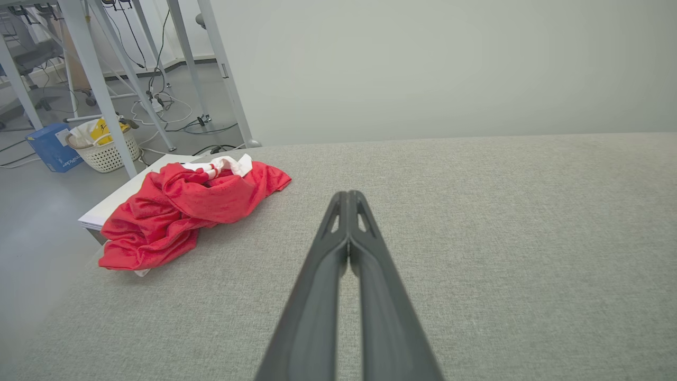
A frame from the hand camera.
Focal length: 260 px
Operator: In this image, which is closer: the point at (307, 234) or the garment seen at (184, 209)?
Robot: The garment seen at (184, 209)
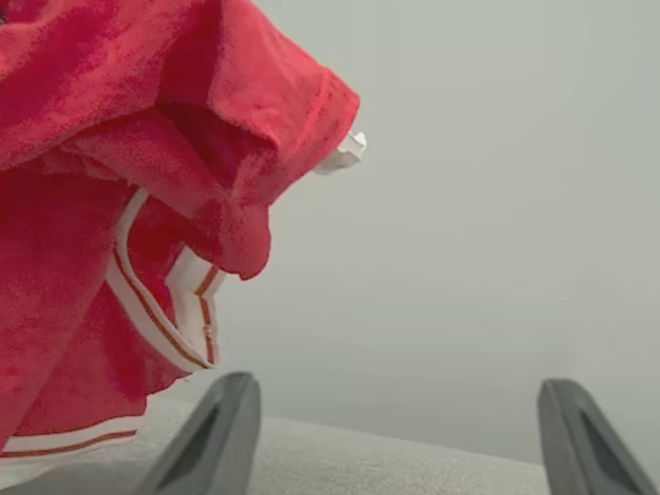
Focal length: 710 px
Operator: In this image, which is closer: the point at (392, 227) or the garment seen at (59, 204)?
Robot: The garment seen at (59, 204)
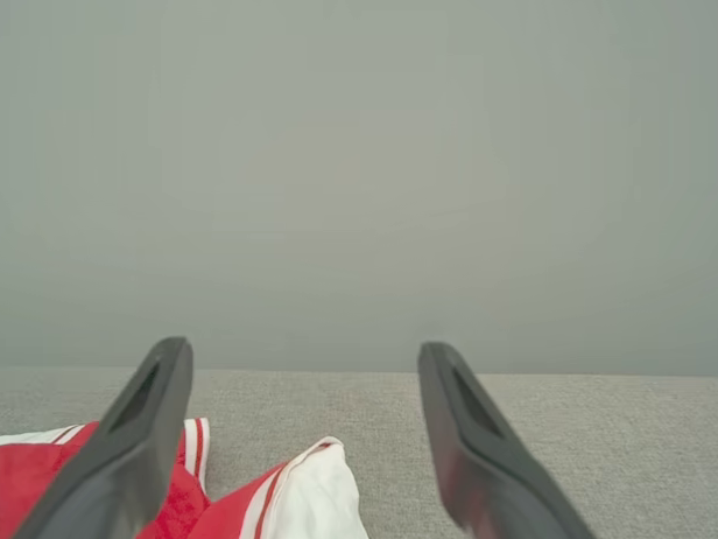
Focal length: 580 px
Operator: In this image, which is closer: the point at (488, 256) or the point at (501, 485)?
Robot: The point at (501, 485)
